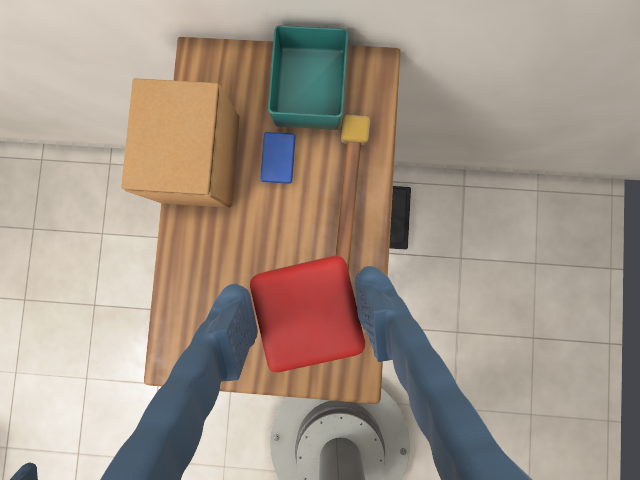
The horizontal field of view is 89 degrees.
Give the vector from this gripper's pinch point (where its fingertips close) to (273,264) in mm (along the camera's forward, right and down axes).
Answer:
(436, -79, 11)

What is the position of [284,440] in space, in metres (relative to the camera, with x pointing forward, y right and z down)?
(1.272, -0.138, 0.777)

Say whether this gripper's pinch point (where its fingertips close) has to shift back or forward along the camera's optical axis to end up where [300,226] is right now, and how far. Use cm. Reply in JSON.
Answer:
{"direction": "forward", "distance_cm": 44.0}

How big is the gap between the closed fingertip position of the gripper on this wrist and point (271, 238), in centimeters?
44.9

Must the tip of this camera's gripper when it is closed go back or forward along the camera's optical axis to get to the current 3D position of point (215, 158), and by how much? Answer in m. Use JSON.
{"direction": "forward", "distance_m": 0.340}

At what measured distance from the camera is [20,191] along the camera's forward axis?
140.5 centimetres

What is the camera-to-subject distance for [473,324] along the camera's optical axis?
4.353ft

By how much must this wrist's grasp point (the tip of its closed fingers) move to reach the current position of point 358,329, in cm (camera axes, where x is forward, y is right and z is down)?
(0.0, 2.8, 1.3)

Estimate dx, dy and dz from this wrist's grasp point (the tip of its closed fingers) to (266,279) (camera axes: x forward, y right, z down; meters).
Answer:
(0.003, -0.021, -0.013)

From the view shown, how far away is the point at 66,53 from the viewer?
0.72 m

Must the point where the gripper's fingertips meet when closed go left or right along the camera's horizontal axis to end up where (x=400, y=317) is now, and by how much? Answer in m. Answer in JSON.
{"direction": "right", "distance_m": 0.040}

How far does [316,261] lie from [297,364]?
0.06 meters

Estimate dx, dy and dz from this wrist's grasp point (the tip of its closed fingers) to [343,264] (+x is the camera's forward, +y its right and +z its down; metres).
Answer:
(0.003, 0.020, -0.021)

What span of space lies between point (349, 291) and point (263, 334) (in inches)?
2.02

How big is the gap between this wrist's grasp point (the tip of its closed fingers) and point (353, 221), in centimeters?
44.9

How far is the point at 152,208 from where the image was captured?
1387 millimetres

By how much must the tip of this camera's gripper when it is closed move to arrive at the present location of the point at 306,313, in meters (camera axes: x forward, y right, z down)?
(0.001, 0.001, 0.005)

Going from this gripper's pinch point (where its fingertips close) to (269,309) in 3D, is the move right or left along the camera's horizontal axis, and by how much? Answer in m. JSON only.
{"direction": "left", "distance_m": 0.019}

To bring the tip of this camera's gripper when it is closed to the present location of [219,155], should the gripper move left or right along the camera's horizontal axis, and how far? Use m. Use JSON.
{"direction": "left", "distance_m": 0.155}

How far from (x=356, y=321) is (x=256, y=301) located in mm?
54
